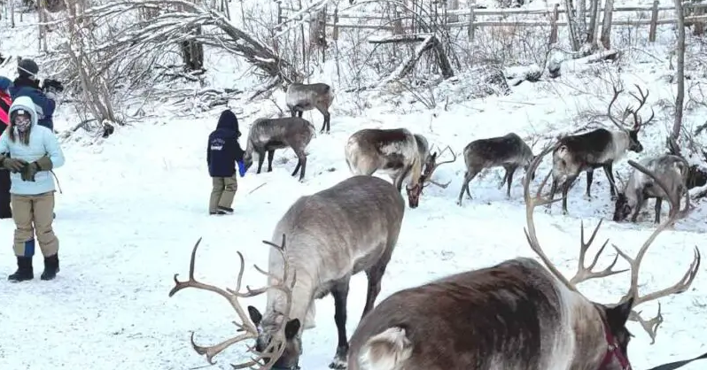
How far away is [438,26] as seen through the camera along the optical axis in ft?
61.0

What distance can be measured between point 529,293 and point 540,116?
12767 millimetres

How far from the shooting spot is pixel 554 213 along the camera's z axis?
39.9 ft

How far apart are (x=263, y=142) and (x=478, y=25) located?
10648 millimetres

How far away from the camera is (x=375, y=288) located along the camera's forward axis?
613 centimetres

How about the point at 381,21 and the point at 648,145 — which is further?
the point at 381,21

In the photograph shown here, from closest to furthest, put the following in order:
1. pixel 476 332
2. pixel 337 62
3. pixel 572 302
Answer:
pixel 476 332
pixel 572 302
pixel 337 62

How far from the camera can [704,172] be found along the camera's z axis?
13039mm

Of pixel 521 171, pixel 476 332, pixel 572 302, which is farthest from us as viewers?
pixel 521 171

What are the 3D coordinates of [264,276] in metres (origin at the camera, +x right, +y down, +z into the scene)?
(-0.91, 0.93, 7.29)

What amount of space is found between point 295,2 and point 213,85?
11966 mm

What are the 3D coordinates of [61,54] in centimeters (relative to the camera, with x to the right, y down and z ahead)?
(-621, -278, 1504)

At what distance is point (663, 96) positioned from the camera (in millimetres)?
15787

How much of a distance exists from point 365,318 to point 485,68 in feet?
50.9

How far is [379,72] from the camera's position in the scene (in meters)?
19.8

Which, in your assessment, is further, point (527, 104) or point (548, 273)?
point (527, 104)

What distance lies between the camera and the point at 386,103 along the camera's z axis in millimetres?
16742

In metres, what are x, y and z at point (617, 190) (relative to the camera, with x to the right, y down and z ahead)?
(4.83, 0.10, 13.33)

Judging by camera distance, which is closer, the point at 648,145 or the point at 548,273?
the point at 548,273

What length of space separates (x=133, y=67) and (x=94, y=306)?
11.5m

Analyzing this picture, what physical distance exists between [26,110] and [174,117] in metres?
9.92

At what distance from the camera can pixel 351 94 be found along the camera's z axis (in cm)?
1788

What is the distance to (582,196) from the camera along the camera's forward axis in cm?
1370
